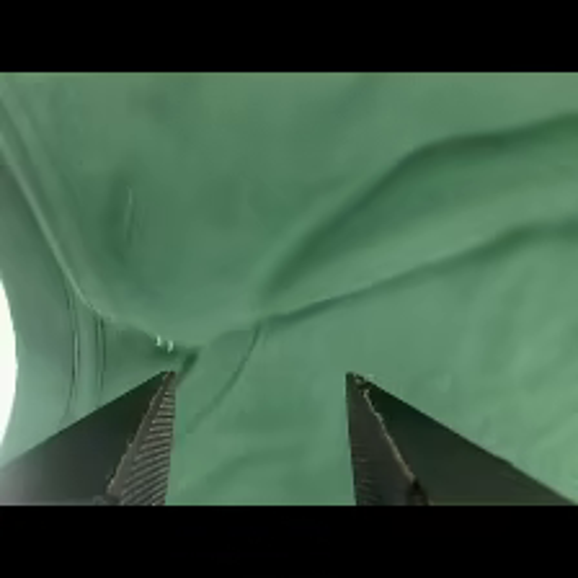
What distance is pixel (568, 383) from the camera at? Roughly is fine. ~33 cm.
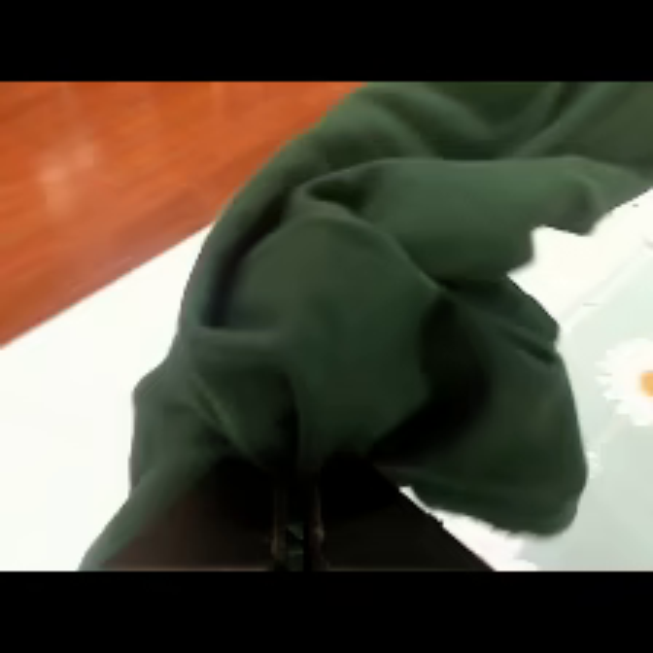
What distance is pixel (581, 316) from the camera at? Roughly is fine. ~82 cm.
